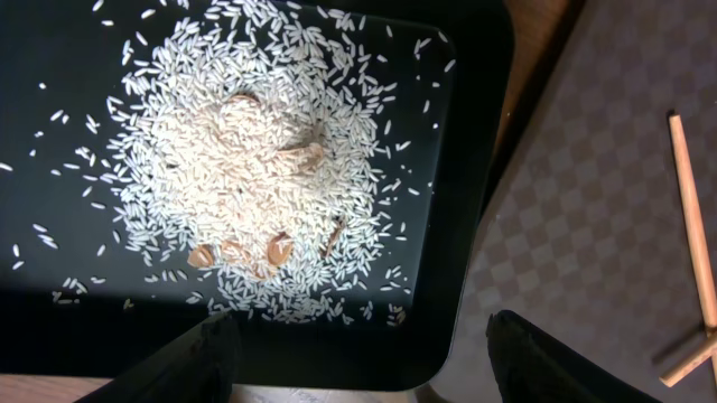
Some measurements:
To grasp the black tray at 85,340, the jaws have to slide left.
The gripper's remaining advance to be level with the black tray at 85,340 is 6 cm.
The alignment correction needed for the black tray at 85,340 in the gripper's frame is 14 cm left and 7 cm down.
